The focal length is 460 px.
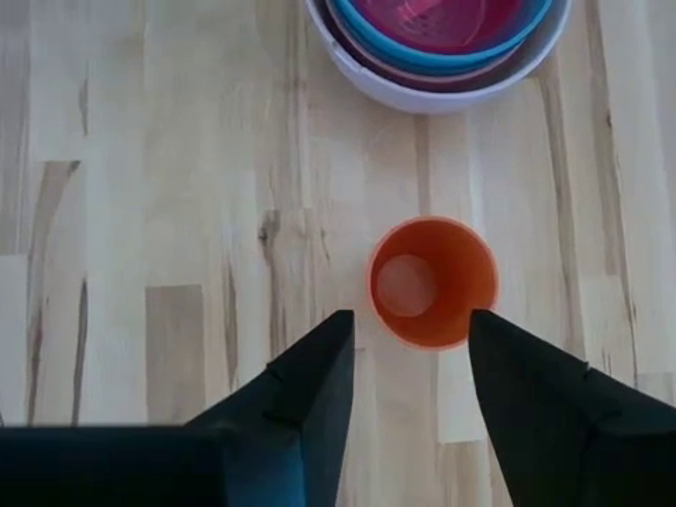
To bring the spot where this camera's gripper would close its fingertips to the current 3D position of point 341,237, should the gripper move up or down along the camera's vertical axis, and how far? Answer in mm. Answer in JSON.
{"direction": "up", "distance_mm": 32}

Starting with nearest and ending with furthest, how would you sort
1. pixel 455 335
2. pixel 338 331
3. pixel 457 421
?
pixel 338 331, pixel 455 335, pixel 457 421

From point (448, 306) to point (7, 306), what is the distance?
0.335 meters

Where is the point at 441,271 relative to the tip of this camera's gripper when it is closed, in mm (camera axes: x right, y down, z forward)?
(62, -5, 244)

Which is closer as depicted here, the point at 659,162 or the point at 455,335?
the point at 455,335

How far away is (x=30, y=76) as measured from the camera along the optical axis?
384 mm

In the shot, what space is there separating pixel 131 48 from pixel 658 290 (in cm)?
48.4

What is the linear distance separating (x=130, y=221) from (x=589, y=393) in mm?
370

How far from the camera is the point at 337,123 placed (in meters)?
0.380

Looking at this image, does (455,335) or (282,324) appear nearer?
(455,335)

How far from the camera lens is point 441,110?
0.308 meters

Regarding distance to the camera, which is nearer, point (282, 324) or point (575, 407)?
point (575, 407)

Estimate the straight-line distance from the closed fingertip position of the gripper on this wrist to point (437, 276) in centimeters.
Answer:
26.0

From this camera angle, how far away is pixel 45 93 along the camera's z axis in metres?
0.383

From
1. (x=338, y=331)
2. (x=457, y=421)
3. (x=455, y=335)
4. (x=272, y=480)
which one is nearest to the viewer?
(x=272, y=480)

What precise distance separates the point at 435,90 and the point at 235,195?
17.6 cm

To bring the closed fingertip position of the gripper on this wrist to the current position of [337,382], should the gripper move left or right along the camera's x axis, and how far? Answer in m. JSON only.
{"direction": "left", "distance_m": 0.019}

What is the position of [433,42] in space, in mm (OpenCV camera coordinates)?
(70, -154, 328)

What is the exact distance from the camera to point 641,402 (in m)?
0.061

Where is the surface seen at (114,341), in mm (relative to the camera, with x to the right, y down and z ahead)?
(-171, 68, 364)

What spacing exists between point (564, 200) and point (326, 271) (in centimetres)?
20.9

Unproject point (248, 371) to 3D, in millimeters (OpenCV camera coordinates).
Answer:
(-69, 91, 361)

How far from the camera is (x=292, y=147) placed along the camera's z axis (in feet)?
1.240

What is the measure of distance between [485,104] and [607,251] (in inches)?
6.39

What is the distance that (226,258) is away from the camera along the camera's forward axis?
370 millimetres

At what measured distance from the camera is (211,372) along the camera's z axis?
1.185 feet

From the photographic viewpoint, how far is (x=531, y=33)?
0.960 feet
